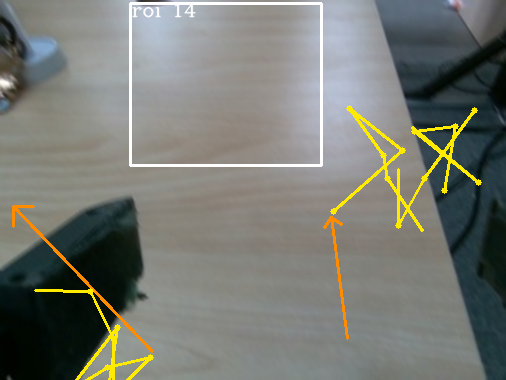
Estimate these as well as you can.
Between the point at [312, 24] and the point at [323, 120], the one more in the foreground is the point at [323, 120].
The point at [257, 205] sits 18.6 cm from the camera.
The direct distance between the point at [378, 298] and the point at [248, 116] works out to 14.8 cm.
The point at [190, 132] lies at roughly 23.4 cm from the camera.
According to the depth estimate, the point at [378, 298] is 14.5 cm from the camera.
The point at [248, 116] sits 24.0 cm from the camera.
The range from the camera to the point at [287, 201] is 18.5 cm.
